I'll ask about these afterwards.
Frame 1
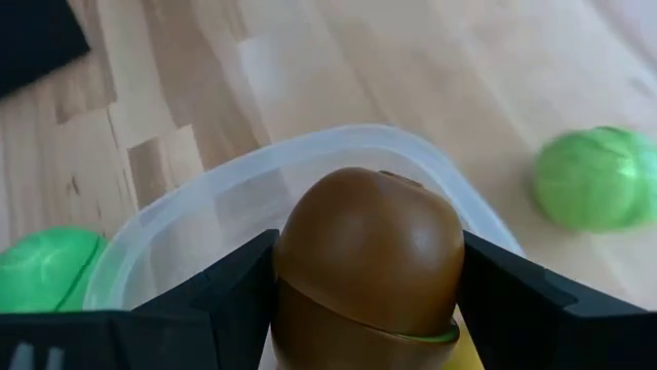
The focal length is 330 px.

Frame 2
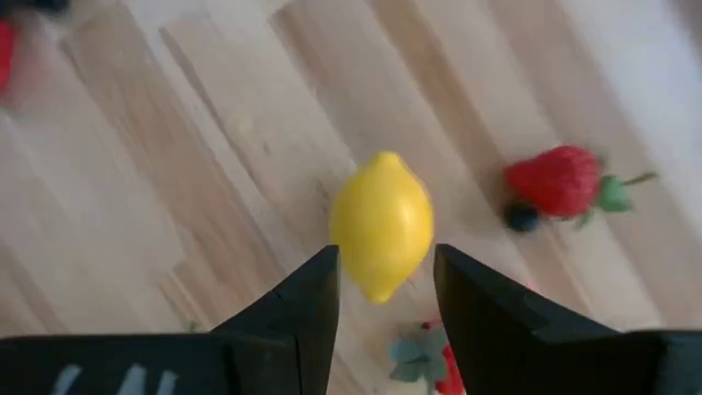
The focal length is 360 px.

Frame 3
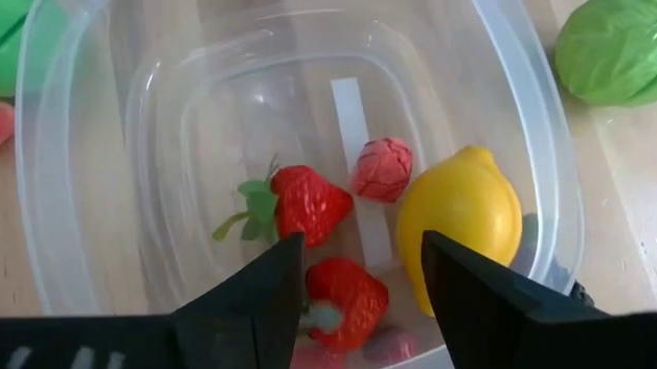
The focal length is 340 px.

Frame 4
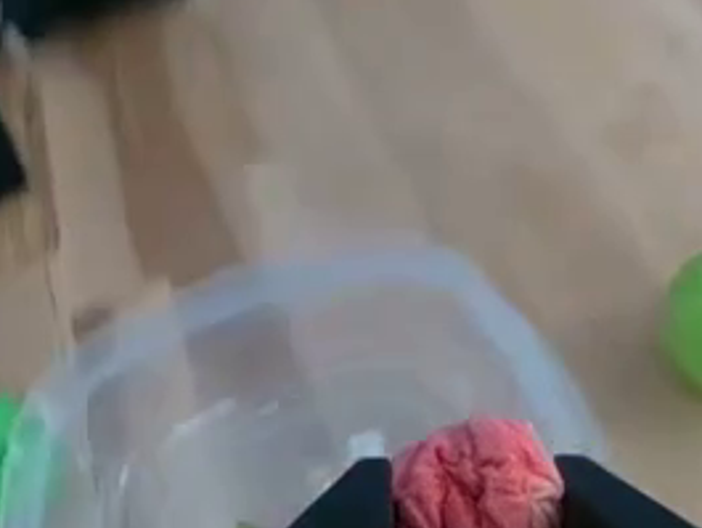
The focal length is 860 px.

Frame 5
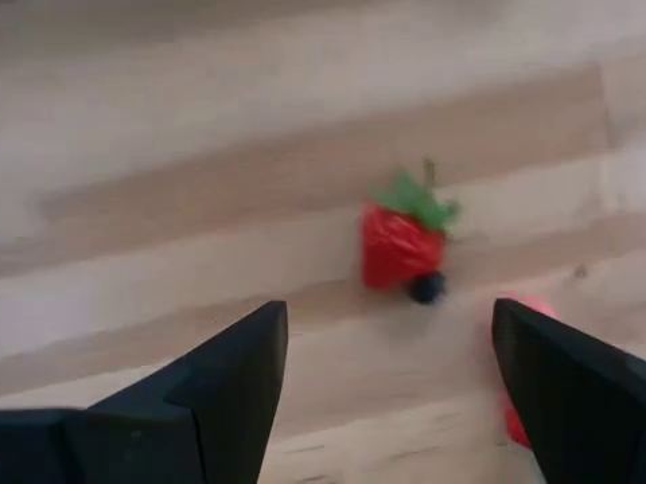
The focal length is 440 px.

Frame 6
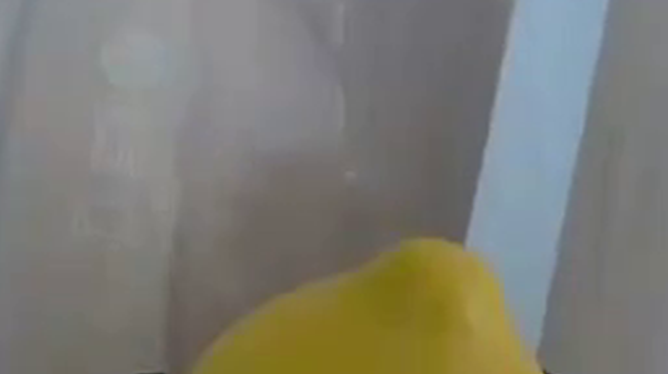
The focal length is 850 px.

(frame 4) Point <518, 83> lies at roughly 0.404m from the camera.
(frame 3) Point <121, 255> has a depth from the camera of 0.147m.
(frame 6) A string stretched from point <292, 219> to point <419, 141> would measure 0.021m.
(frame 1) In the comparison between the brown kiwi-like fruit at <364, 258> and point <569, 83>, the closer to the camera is the brown kiwi-like fruit at <364, 258>.
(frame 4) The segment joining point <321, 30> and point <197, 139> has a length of 0.093m.
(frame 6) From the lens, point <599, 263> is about 0.120m away.
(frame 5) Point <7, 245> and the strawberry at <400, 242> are 0.146m apart.
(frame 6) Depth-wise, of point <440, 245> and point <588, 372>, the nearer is point <440, 245>.
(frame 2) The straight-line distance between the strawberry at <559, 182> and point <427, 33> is 0.089m.
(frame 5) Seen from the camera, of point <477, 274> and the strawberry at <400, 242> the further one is point <477, 274>.
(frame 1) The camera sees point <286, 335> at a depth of 0.086m.
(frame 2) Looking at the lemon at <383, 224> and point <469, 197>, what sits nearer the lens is the lemon at <383, 224>.
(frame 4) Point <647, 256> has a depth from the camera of 0.324m.
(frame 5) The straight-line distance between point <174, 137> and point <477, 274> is 0.131m.
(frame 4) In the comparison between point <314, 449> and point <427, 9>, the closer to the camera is point <314, 449>.
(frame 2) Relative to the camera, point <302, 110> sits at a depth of 0.170m.
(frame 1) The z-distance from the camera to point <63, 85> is 0.236m.
